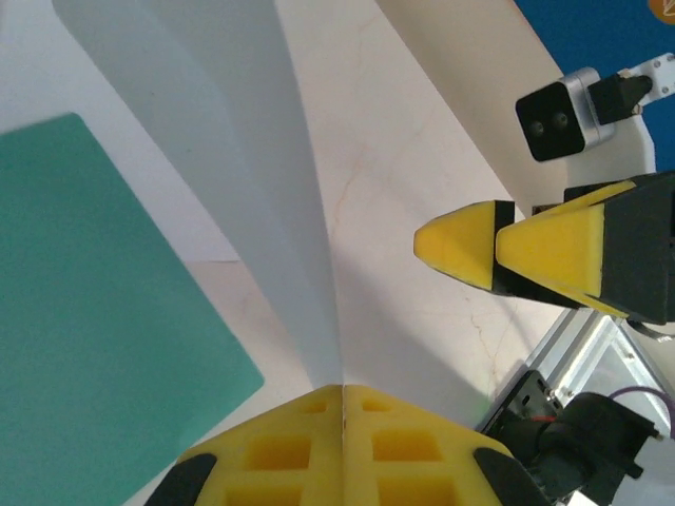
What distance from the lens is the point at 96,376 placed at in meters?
0.327

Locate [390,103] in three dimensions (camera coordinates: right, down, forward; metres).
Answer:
(0.071, -0.199, 0.554)

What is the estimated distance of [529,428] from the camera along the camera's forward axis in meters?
0.428

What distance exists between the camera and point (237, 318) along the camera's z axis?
0.388 metres

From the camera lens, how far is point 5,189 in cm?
33.8

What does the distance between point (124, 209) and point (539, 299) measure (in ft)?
1.131

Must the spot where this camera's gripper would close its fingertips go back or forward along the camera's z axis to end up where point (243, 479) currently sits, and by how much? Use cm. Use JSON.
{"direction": "back", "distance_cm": 3.6}

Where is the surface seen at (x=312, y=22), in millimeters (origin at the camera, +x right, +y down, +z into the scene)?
(-33, -300, 537)

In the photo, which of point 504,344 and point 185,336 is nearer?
point 185,336

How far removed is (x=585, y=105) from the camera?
0.218 m

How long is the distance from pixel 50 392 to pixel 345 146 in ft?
1.242

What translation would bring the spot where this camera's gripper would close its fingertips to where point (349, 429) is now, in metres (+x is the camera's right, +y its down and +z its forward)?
(0.000, -0.005, -0.023)

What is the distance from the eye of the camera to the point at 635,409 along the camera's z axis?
0.594m

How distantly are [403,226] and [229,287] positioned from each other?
22.3 centimetres

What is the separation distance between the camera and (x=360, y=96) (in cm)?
53.5

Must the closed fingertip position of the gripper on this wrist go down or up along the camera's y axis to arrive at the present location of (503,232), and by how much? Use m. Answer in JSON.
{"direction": "up", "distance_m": 0.043}

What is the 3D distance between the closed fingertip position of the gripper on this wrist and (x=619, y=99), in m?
0.214

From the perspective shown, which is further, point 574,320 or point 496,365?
point 574,320

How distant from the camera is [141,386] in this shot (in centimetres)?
33.9

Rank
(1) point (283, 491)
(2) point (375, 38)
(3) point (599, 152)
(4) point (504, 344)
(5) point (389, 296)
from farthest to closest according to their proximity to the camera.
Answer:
1. (2) point (375, 38)
2. (4) point (504, 344)
3. (5) point (389, 296)
4. (3) point (599, 152)
5. (1) point (283, 491)

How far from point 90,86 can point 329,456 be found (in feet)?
1.462

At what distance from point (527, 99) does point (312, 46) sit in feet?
1.186

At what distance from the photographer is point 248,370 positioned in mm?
379

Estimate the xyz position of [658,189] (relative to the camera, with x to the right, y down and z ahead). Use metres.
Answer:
(0.126, -0.025, 0.161)

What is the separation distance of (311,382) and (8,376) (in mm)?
240

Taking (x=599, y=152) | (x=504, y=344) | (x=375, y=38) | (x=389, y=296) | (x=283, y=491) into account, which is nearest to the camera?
(x=283, y=491)

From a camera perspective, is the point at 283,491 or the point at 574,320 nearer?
the point at 283,491
